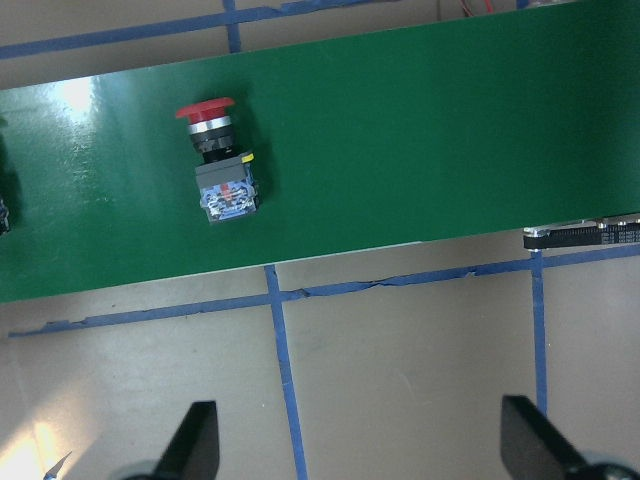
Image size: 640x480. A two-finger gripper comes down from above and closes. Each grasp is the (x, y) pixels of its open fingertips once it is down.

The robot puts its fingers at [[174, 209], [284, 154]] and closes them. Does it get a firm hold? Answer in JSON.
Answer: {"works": true}

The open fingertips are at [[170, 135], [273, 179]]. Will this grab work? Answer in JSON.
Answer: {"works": true}

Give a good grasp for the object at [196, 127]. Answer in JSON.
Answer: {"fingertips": [[176, 169], [276, 162]]}

